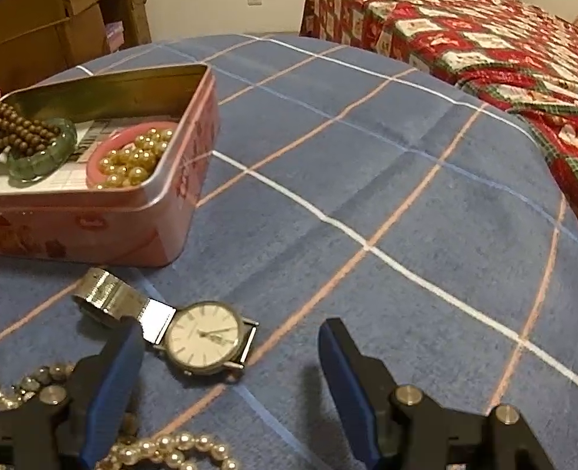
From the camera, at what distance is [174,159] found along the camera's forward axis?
0.520 feet

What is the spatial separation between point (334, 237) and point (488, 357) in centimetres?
9.5

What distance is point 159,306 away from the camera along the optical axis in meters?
0.141

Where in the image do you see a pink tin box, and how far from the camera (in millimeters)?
[49,226], 147 millimeters

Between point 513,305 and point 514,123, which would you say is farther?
point 514,123

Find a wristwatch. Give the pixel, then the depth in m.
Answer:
[205, 338], 0.132 m

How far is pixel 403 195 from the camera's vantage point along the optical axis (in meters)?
0.201

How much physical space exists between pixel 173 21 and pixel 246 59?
2.043 m

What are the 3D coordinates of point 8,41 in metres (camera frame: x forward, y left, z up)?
(0.803, 0.907, 0.668)

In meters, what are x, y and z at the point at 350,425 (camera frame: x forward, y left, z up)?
(0.083, -0.018, -0.049)

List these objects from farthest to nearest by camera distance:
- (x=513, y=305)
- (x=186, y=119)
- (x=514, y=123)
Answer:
(x=514, y=123)
(x=186, y=119)
(x=513, y=305)

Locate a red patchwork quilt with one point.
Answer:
(561,79)

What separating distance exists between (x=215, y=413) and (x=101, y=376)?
2.21 inches

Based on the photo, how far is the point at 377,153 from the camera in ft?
0.755

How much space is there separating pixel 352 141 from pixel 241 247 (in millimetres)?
118

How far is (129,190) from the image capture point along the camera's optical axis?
0.134m

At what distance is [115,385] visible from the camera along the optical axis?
8.1 centimetres

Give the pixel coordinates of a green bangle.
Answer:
(43, 162)

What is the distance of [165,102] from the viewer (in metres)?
0.258

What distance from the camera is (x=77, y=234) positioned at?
0.150 m

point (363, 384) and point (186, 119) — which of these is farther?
point (186, 119)

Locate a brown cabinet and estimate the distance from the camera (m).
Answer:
(20, 26), 0.783 m
